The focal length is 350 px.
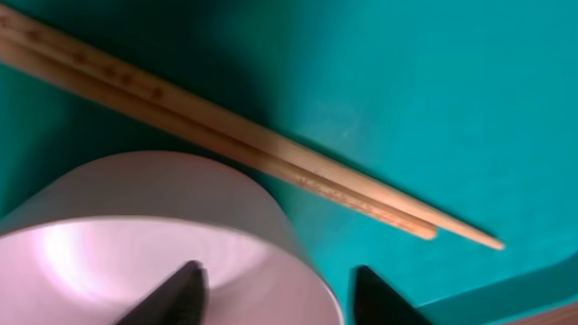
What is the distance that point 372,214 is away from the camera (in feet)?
0.491

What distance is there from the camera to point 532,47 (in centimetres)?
12.1

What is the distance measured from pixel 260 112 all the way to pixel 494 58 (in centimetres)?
8.3

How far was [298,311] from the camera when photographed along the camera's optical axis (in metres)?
0.127

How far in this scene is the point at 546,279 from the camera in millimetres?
192

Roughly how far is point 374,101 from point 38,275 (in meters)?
0.137

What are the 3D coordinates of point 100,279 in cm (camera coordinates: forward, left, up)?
(14.0, 7.7, -4.8)

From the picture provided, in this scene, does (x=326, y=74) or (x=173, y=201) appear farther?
(x=326, y=74)

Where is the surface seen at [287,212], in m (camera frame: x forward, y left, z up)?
(0.145, 0.001, -0.021)

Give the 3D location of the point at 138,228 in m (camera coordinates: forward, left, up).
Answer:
(0.129, 0.057, -0.025)

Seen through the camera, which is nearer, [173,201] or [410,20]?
[173,201]

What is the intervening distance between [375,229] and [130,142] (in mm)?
109

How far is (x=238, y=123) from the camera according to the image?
0.376 ft

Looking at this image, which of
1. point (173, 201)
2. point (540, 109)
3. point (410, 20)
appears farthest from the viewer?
point (540, 109)

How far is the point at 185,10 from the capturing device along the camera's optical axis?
98 millimetres

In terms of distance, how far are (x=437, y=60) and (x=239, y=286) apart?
0.116m

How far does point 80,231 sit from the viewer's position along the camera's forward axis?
0.126 m

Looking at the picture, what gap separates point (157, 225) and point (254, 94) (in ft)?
0.204

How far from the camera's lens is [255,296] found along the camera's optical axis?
143 millimetres

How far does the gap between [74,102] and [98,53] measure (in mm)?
21

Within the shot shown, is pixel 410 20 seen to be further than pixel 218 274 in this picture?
No

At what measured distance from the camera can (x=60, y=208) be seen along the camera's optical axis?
0.083 metres

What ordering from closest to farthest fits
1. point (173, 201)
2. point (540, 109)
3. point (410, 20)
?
point (173, 201) < point (410, 20) < point (540, 109)
